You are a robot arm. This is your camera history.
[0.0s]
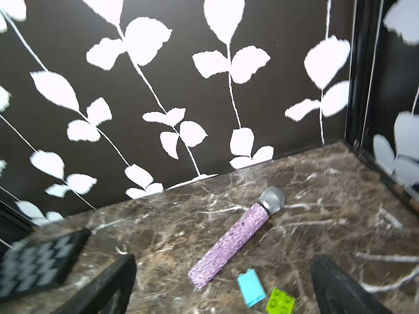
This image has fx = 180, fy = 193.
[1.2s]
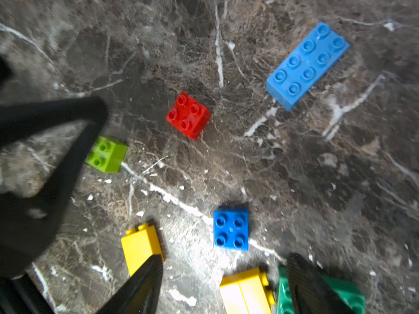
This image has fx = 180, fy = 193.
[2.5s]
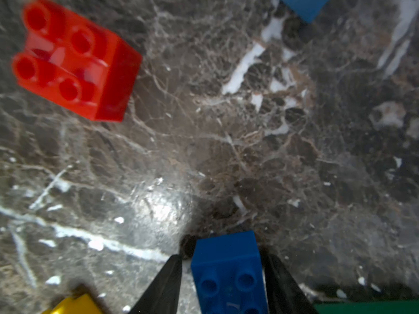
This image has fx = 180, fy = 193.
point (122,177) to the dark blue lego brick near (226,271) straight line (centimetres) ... 7
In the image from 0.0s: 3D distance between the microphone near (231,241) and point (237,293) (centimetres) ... 8
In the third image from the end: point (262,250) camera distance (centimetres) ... 33
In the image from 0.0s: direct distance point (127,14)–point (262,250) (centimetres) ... 52
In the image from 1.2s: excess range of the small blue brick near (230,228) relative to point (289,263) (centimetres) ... 7
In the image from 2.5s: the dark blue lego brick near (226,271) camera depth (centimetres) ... 8
